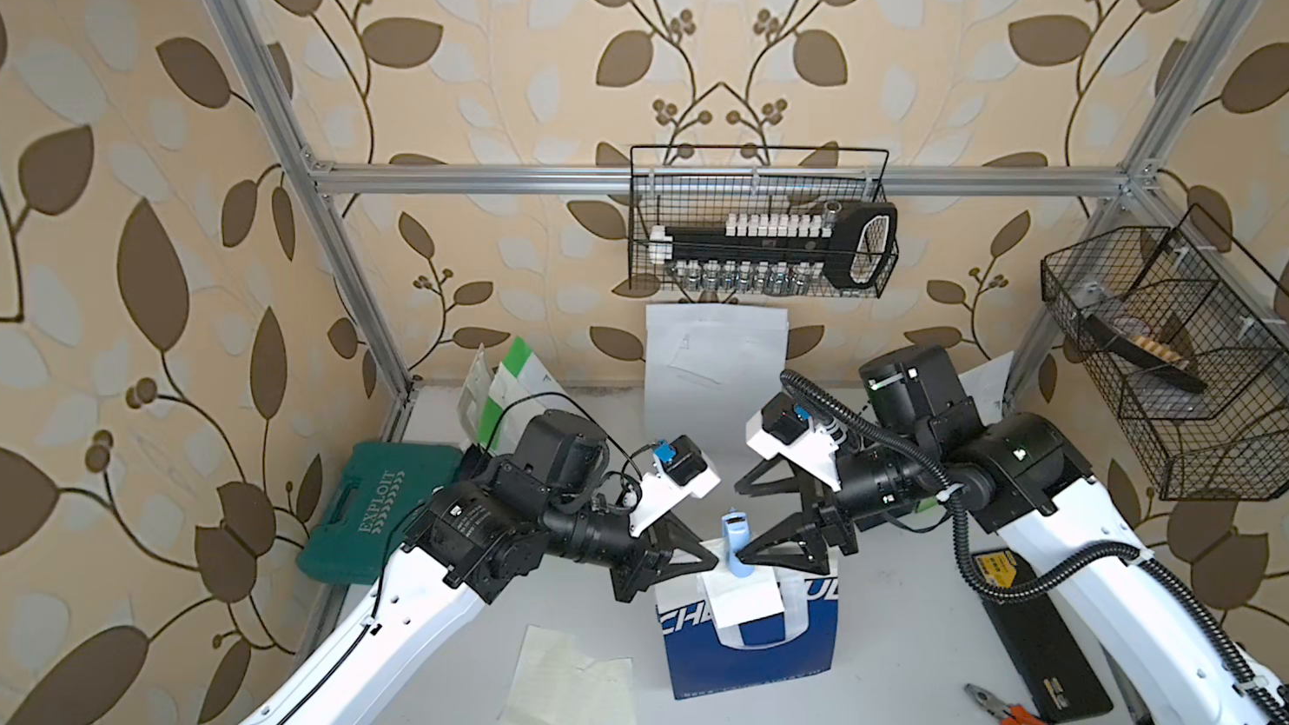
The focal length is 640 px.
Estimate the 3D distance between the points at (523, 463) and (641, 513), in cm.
11.6
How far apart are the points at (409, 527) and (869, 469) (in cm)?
37.1
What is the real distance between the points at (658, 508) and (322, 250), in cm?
79.9
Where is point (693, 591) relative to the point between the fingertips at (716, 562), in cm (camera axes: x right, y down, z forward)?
-2.1, 3.1, 1.6
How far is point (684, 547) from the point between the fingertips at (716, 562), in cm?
5.7
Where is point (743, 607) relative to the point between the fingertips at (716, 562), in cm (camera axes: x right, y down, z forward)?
3.0, 5.0, 2.7
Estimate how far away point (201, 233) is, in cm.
76.0
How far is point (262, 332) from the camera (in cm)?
86.5
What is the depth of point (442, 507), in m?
0.475
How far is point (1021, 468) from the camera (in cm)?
44.9
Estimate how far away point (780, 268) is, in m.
0.869
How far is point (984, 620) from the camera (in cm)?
93.2
